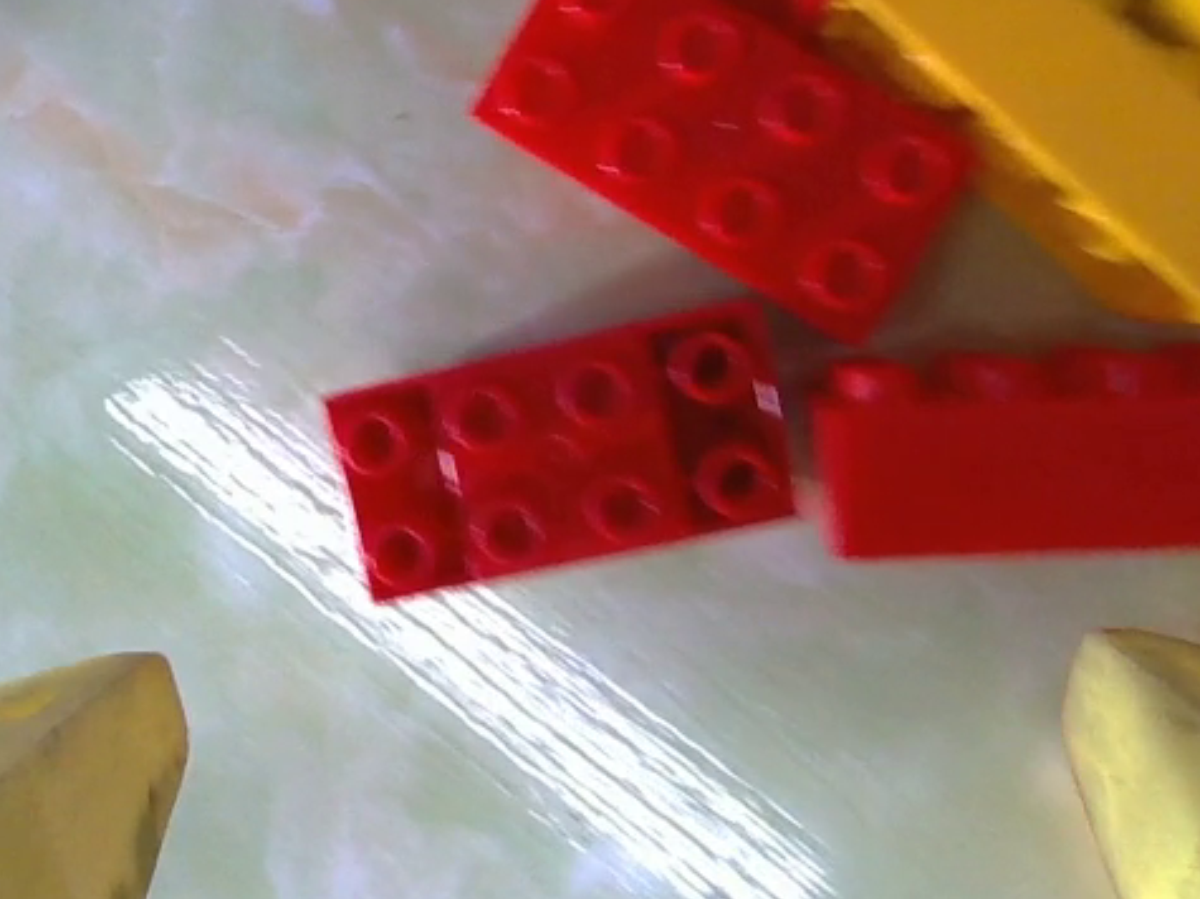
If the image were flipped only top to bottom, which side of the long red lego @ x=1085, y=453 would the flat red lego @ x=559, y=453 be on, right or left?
Left.

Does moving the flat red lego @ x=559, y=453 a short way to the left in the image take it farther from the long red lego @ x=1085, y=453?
Yes.

